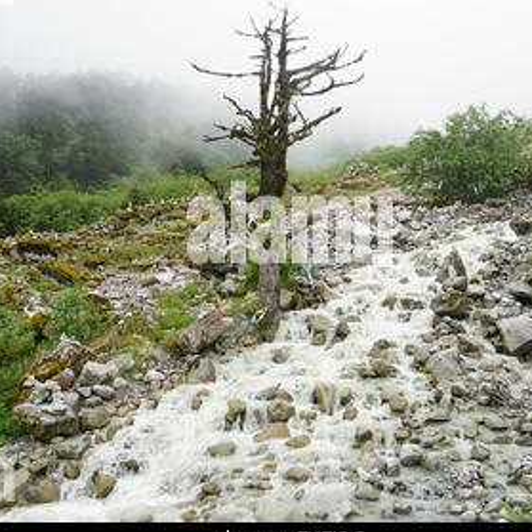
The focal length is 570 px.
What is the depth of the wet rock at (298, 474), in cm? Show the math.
Edge pixels: (284, 474), (310, 474)
Actual size: about 32.9 cm
Size in pixels = 310 - 284 = 26 px
Distance from the camera = focal length * actual size / size in pixels = 570 * 32.9 / 26 = 721.3 cm
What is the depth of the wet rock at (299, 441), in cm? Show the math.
Edge pixels: (285, 443), (310, 439)
Actual size: about 34.3 cm
Size in pixels = sqrt((310 - 285)^2 + (443 - 439)^2) = 25 px
Distance from the camera = focal length * actual size / size in pixels = 570 * 34.3 / 25 = 782.0 cm
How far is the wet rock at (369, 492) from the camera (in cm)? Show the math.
Edge pixels: (355, 492), (380, 492)
Actual size: about 29.6 cm
Size in pixels = 380 - 355 = 25 px
Distance from the camera = focal length * actual size / size in pixels = 570 * 29.6 / 25 = 674.9 cm
